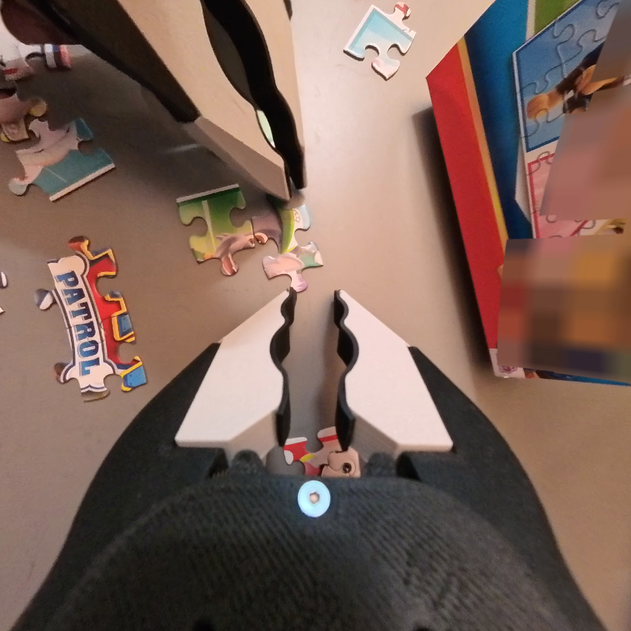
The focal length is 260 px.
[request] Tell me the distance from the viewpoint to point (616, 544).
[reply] ~170 millimeters
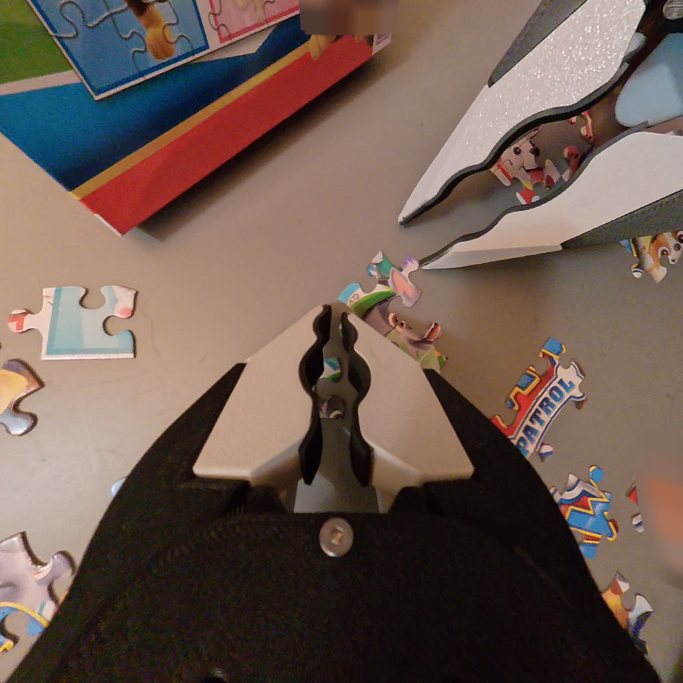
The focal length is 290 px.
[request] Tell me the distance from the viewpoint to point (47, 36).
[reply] ~80 millimeters
